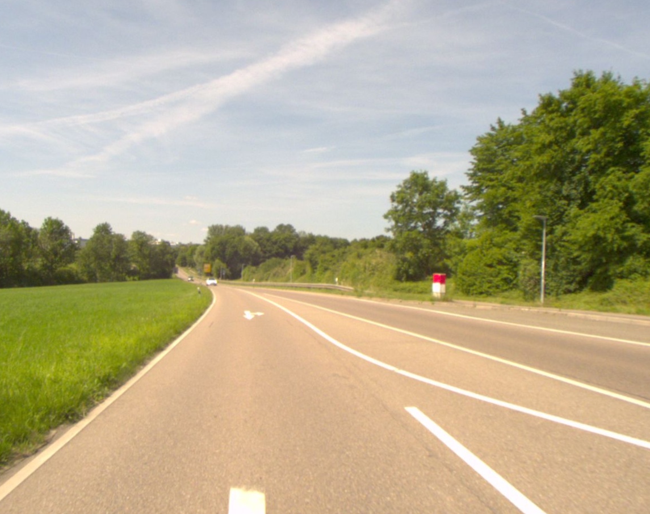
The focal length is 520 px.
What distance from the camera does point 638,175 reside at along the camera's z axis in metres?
22.7

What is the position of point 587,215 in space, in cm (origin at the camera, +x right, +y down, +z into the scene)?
(1143, -176, 2493)

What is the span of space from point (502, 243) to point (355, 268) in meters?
21.1

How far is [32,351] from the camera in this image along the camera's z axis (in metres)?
10.5

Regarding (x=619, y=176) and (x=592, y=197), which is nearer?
(x=619, y=176)

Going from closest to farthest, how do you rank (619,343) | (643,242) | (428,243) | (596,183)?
(619,343)
(643,242)
(596,183)
(428,243)

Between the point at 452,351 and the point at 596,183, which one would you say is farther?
the point at 596,183

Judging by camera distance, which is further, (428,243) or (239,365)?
(428,243)

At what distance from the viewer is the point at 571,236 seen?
26003mm

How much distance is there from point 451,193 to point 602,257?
16933 mm

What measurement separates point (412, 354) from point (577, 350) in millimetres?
3424

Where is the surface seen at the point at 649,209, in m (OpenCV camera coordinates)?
(13.28, -1.90, 23.74)

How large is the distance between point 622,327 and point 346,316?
29.5 feet

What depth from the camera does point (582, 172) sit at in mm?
27499

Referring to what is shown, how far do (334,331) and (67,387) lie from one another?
9.38 metres

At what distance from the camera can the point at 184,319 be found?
17950mm

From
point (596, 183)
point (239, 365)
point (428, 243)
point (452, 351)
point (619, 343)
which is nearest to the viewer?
point (239, 365)

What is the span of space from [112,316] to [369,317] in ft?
35.3

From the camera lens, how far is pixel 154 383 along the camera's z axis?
26.4ft

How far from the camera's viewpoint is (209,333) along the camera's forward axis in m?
15.1

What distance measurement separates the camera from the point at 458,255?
1366 inches

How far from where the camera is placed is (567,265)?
25.8 m

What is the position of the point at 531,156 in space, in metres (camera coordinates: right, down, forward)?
(11.42, -5.59, 31.57)
